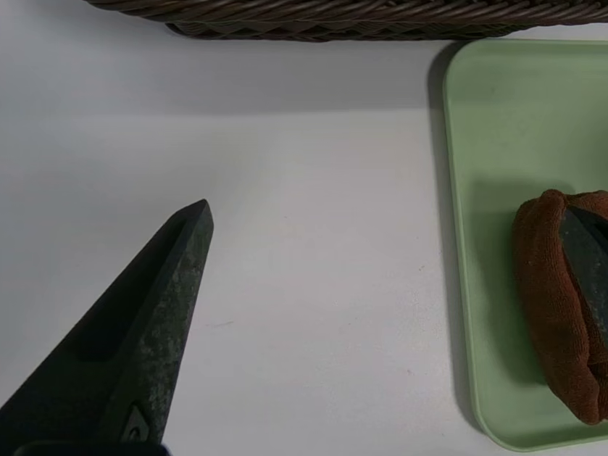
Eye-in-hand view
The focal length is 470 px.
Input: Depth estimate for the dark brown wicker basket at (356, 2), please. Use centimeters. Use a full sentence.
Output: The distance between the lens and the dark brown wicker basket at (356, 2) is 20.6 centimeters.
Input: Depth estimate for the rolled brown towel at (560, 304), please. Use centimeters. Use a full sentence.
Output: The distance between the lens and the rolled brown towel at (560, 304) is 24.3 centimeters.
Input: Depth estimate for the point at (606, 27), please. Use centimeters. Use a full sentence.
Output: The distance between the lens and the point at (606, 27) is 32.8 centimeters.
Input: Depth estimate for the point at (296, 338), please. Use centimeters. Use a full sentence.
Output: The distance between the lens and the point at (296, 338) is 28.5 centimeters.
Input: Depth estimate for the point at (533, 207), please. Use centimeters. Use a full sentence.
Output: The distance between the lens and the point at (533, 207) is 26.1 centimeters.
Input: Depth estimate for the point at (164, 273), please. Use centimeters. Use a full sentence.
Output: The distance between the lens and the point at (164, 273) is 9.6 centimeters.
